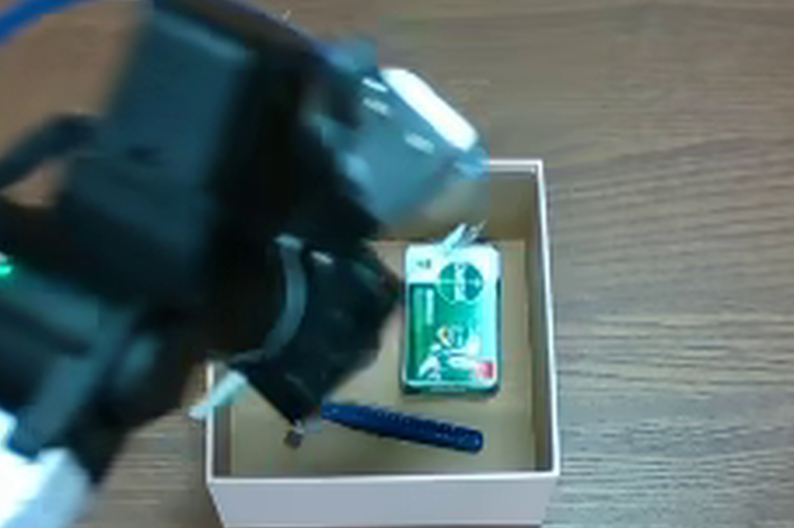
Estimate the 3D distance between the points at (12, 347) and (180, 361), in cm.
5.7
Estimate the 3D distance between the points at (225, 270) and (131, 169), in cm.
5.9
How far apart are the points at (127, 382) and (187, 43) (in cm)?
10.6
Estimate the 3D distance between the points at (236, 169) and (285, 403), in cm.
13.3
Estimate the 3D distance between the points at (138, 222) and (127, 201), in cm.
0.7
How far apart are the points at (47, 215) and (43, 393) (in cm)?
5.9
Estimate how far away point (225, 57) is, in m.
0.474
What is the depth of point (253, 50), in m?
0.479
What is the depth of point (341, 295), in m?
0.599
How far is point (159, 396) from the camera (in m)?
0.470
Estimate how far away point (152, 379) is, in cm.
45.5
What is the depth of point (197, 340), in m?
0.481
